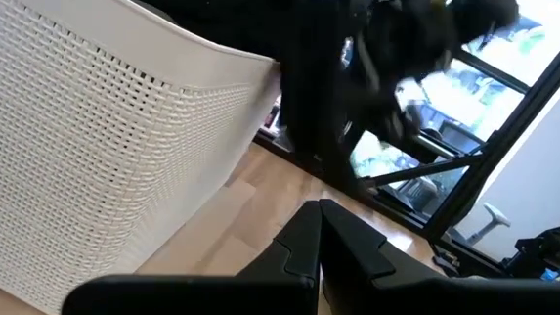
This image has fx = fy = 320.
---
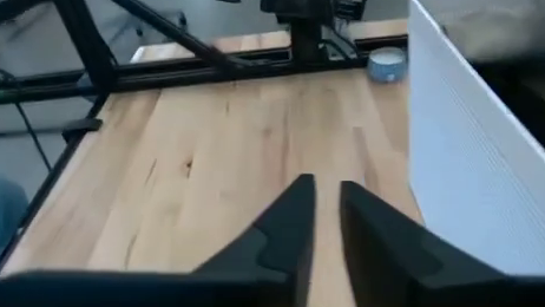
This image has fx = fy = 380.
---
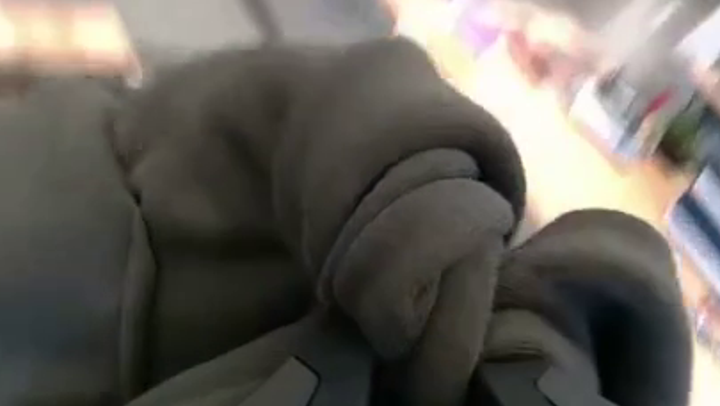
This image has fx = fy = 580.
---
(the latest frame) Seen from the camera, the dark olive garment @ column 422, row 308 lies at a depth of 0.087 m.
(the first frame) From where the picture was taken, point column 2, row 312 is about 0.205 m away.
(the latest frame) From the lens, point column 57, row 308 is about 0.128 m away.
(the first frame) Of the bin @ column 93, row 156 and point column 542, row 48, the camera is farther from point column 542, row 48.
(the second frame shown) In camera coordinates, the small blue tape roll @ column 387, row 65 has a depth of 0.596 m.
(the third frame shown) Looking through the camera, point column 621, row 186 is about 1.106 m away.
